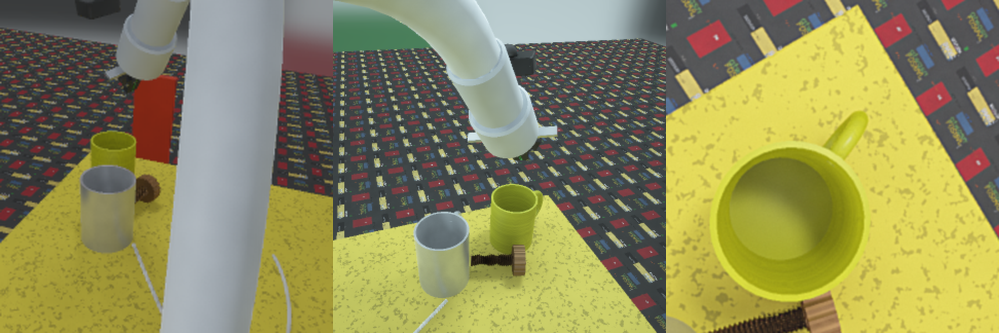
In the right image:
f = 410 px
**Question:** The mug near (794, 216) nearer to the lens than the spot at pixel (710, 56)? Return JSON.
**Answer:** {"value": true}

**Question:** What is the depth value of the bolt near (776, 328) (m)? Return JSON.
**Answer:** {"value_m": 0.259}

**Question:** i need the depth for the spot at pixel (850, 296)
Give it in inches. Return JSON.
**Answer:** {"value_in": 11.8}

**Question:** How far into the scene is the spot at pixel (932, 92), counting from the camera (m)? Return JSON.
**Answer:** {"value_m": 1.158}

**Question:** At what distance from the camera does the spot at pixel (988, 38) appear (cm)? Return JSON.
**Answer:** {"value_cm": 119.4}

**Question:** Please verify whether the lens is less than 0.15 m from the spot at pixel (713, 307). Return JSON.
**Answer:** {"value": false}

